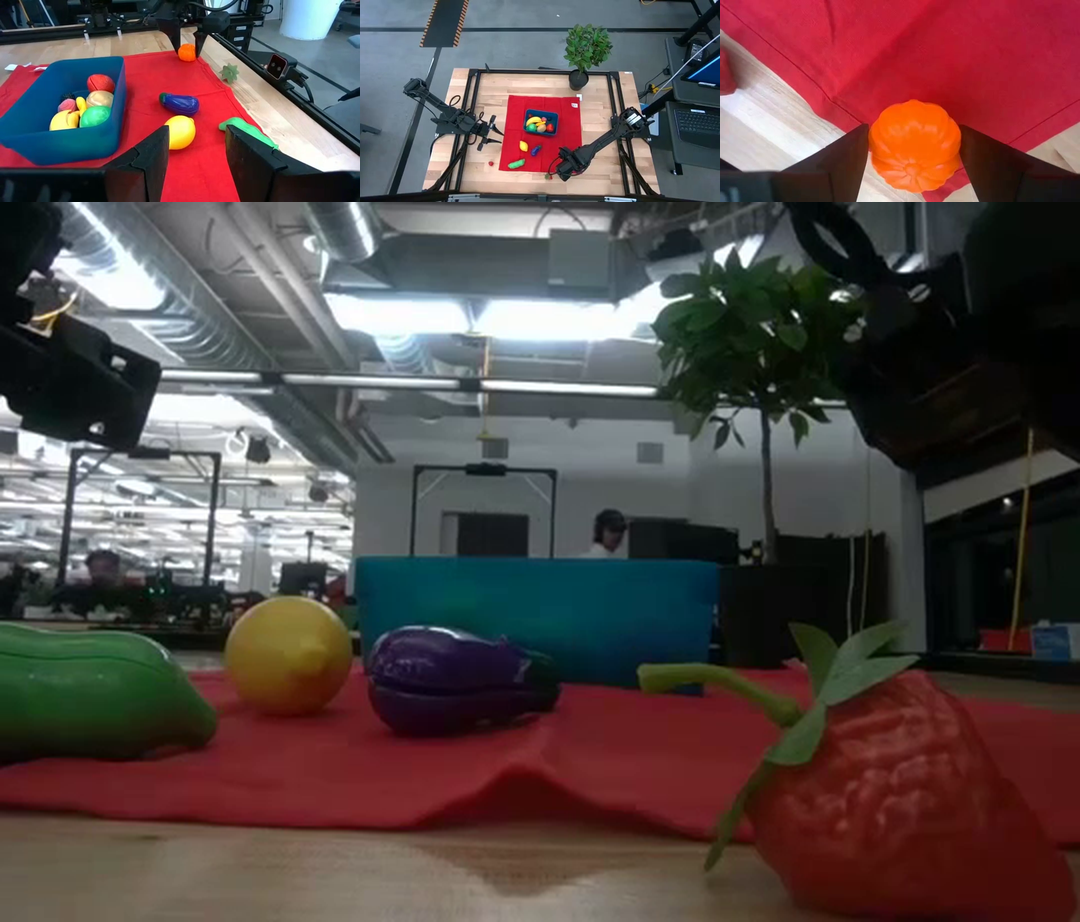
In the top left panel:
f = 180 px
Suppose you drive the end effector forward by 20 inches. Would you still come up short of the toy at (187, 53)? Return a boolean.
False
